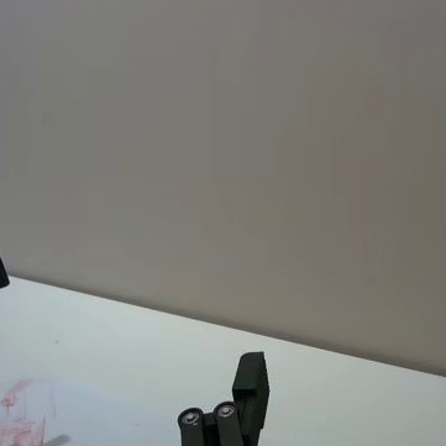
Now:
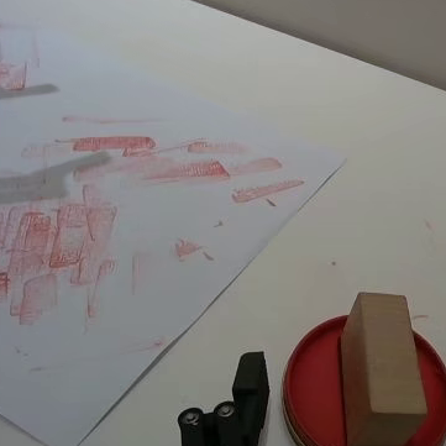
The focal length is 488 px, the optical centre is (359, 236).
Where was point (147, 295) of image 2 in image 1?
out of view
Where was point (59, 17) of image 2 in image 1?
[72, 362]
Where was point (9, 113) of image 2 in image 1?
out of view
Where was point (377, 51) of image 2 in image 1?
[327, 338]
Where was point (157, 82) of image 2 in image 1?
[148, 413]
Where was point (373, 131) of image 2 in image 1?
[324, 426]
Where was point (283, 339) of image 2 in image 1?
out of view
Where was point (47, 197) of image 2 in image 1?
out of view
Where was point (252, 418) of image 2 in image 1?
on the gripper
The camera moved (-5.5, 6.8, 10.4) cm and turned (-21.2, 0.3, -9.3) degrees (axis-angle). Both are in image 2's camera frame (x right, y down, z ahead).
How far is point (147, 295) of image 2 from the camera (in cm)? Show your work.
Match in image 1: out of view, so can't triangulate
Estimated depth: about 21.2 cm
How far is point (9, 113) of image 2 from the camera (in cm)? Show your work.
Match in image 1: out of view, so can't triangulate
Estimated depth: about 28.0 cm
